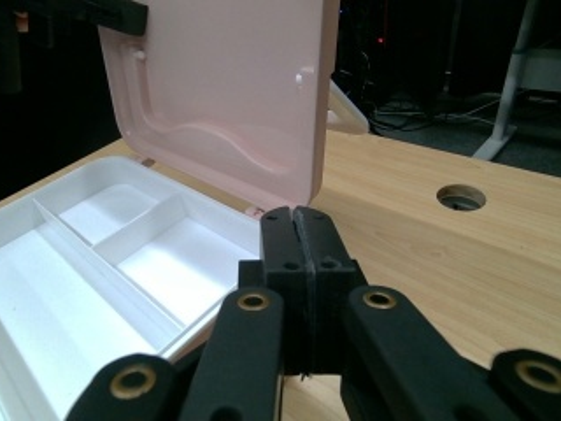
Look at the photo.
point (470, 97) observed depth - 2.075 m
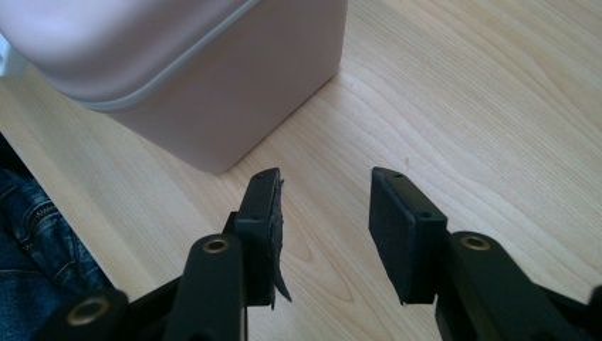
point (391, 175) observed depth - 0.096 m
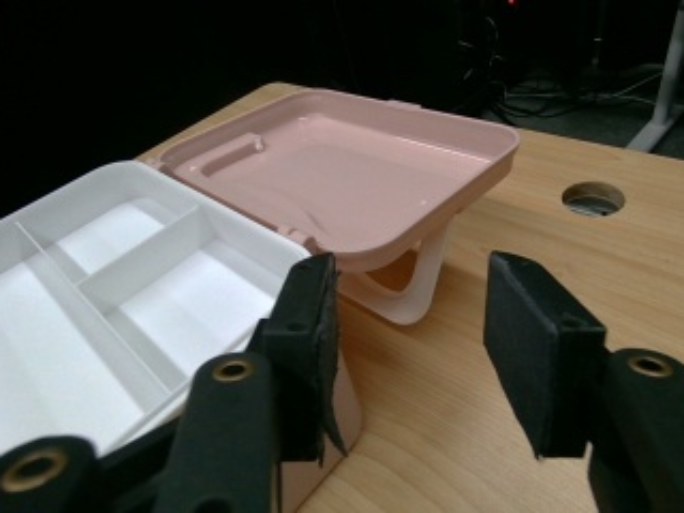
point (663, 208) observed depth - 0.355 m
